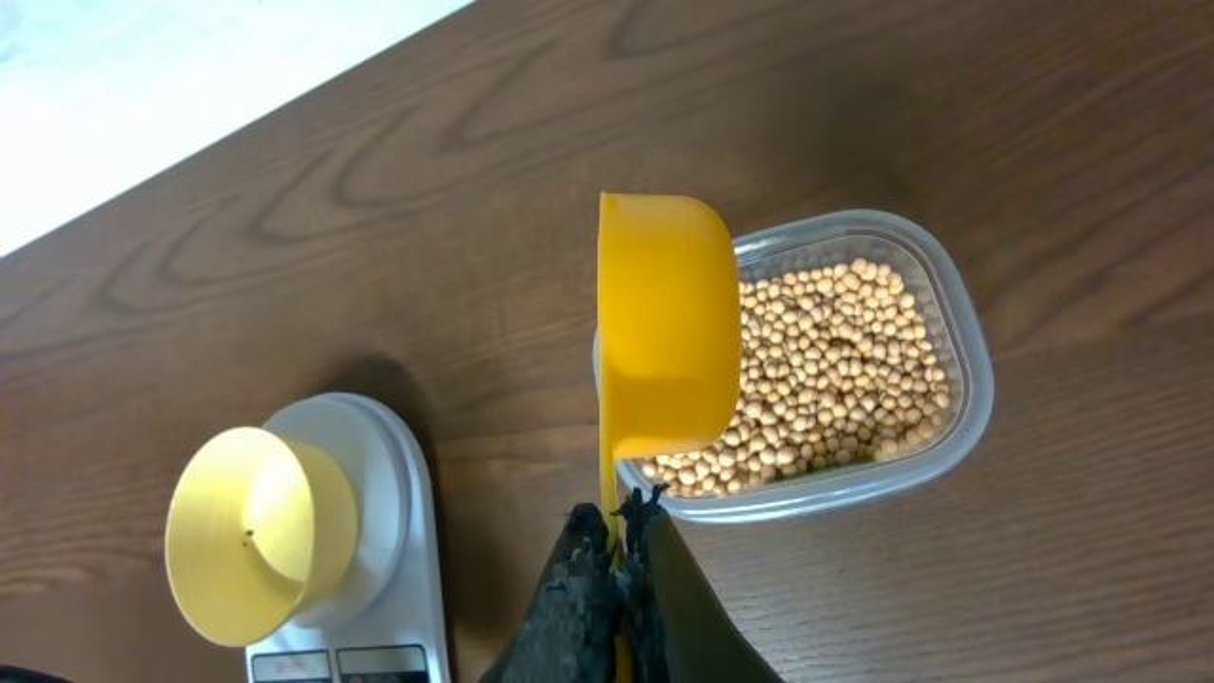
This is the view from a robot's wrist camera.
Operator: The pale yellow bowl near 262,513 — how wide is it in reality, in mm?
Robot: 120 mm
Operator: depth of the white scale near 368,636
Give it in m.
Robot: 0.374 m
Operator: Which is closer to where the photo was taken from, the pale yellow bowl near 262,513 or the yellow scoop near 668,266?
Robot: the yellow scoop
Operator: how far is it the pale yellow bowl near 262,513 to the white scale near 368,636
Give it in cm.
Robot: 10.4 cm
